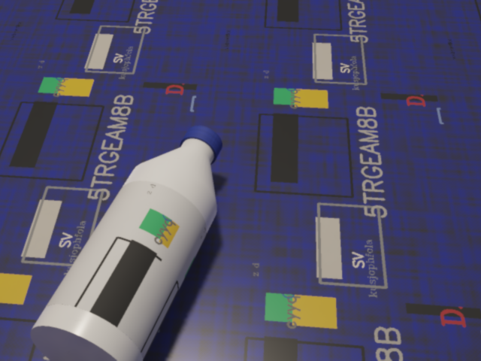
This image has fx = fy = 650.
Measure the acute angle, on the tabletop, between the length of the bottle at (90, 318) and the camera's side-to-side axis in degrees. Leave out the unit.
70

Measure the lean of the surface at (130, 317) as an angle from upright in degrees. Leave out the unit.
46

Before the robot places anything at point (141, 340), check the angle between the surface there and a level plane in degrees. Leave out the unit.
72

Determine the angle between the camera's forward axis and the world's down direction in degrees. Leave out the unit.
41

